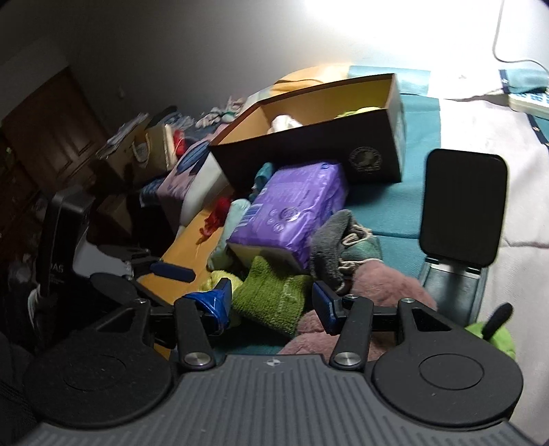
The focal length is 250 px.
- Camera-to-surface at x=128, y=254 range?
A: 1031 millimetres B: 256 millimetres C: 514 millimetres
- B
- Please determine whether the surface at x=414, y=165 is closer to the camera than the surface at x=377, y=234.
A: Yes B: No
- B
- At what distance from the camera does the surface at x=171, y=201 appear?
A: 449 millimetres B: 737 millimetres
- B
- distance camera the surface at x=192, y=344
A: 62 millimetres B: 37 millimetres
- A
